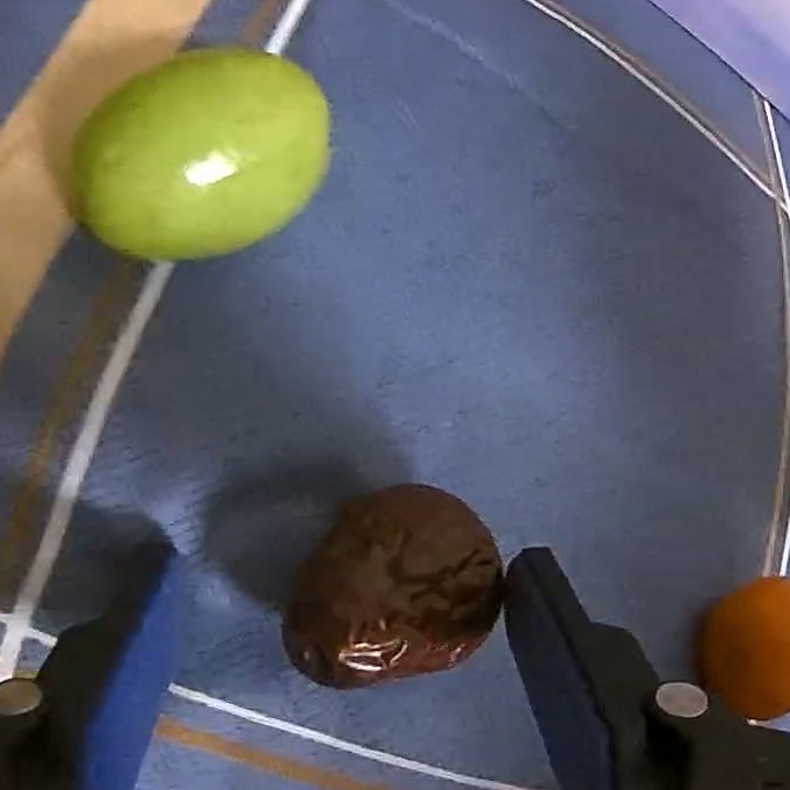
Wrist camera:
1. What would you say the width of the wrinkled brown date at pixel (x=400, y=589) is? Answer in centimetres.
Roughly 3.6 cm.
2. What is the Euclidean distance between the wrinkled brown date at pixel (x=400, y=589) and the green fruit at pixel (x=208, y=150)? Answer in centimetres.
Roughly 7.9 cm.
